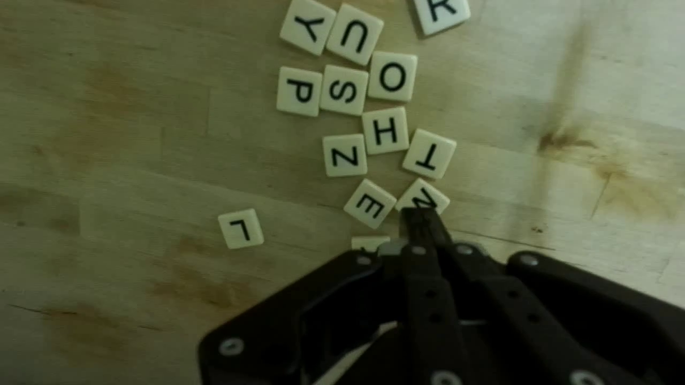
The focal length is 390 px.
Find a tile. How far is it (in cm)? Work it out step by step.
Pixel: (357, 25)
Endpoints: (333, 25), (376, 44)
Size in the image = √((376 − 333)² + (44 − 25)²) = 47 px
Physical size ≈ 1.9 cm
Distance = focal length × physical size / size in the image = 390 × 1.9 / 47 = 15.8 cm
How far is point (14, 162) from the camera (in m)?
0.197
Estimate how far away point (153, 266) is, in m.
0.210
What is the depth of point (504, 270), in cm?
12.3
